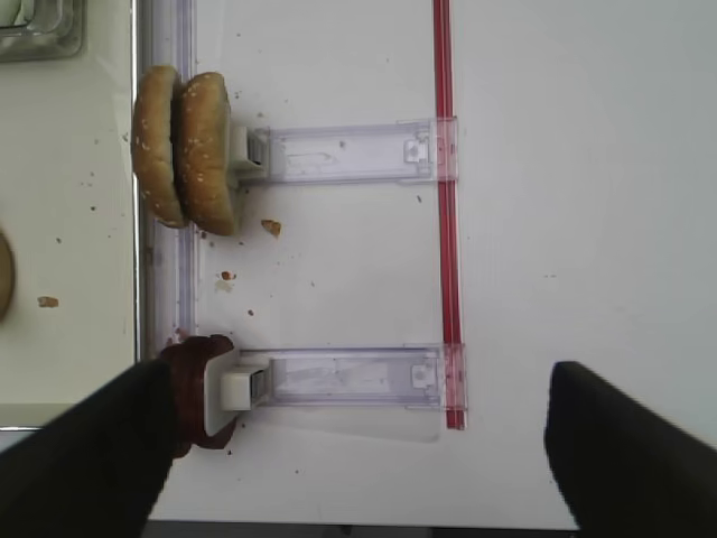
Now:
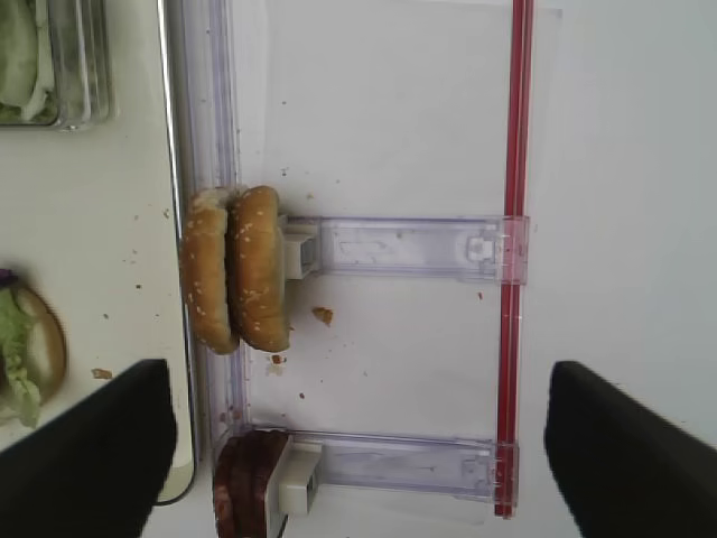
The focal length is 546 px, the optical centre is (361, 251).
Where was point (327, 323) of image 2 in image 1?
[276, 235]
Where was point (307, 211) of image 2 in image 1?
[257, 125]
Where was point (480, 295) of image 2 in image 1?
[418, 198]
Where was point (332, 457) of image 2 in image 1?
[280, 375]
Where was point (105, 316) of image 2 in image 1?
[58, 240]
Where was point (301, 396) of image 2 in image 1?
[250, 313]
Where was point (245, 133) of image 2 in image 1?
[202, 62]
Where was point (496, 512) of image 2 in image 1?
[449, 423]
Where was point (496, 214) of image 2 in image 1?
[429, 117]
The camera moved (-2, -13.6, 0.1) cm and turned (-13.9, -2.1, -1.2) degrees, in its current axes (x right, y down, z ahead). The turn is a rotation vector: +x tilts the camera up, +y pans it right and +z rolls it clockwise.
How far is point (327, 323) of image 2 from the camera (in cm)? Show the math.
Same point in image 1: (276, 235)
Lens distortion: small
Corrected for the turn = (276, 235) rotated by (13.9, 2.1, 1.2) degrees = (295, 98)
Shift in y = 98 - 323 = -225 px
Pixels from centre = 98 - 251 = -153 px
Depth = (focal length × move down - pixels from centre × move ahead) / shift = (546 × (-13.6) - (-153) × 0.1) / (-225) = (-7425.6 - (-15.3)) / (-225) = -7410.3 / (-225) = 32.9 cm
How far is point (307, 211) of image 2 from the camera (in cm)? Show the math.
Same point in image 1: (257, 125)
Lens distortion: small
Corrected for the turn = (257, 125) rotated by (13.9, 2.1, 1.2) degrees = (273, -27)
Shift in y = -27 - 211 = -238 px
Pixels from centre = -27 - 251 = -278 px
Depth = (focal length × move down - pixels from centre × move ahead) / shift = (546 × (-13.6) - (-278) × 0.1) / (-238) = (-7425.6 - (-27.8)) / (-238) = -7397.8 / (-238) = 31.1 cm
